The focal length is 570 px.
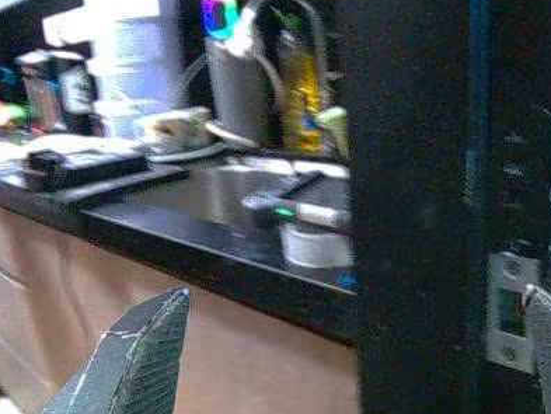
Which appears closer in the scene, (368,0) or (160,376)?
(160,376)

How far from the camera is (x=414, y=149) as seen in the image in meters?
0.320

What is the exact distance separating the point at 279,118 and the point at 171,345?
3.317 ft

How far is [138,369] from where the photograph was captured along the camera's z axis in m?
0.082

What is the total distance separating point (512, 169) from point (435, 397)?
155mm

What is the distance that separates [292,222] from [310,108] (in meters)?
0.525

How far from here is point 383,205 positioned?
13.61 inches

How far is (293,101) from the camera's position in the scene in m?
1.049

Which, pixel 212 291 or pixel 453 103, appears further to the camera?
pixel 212 291

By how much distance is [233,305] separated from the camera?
0.609m

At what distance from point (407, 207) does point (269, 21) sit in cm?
74.4

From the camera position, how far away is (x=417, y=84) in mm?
309

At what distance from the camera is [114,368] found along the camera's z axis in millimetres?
81

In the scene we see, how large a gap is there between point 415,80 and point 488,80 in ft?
0.132

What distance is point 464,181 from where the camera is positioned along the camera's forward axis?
304mm

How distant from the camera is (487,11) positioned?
0.275 meters

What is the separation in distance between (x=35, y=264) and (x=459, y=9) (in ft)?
3.151

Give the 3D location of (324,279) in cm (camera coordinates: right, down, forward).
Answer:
(4.2, 6.2, 48.1)

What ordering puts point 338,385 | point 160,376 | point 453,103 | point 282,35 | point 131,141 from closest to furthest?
point 160,376 < point 453,103 < point 338,385 < point 282,35 < point 131,141

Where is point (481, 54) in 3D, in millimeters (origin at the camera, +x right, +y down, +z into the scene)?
(100, -74, 281)

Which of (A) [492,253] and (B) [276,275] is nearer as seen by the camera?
(A) [492,253]

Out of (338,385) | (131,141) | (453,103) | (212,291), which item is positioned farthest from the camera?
(131,141)

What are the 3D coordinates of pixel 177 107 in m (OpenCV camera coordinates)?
(-0.215, -0.218, 1.282)
